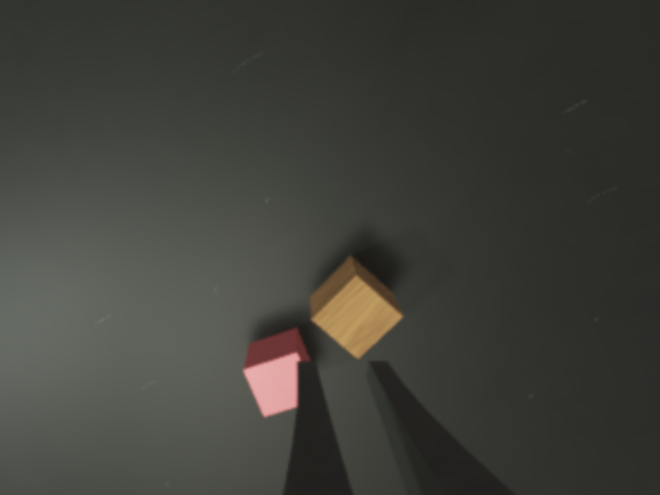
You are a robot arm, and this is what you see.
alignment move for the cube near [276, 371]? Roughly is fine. Slide 0.02 metres left and 0.07 metres down.
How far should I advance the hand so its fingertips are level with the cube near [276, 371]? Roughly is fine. 0.15 metres more.
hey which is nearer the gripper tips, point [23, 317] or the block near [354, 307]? The block near [354, 307] is closer.
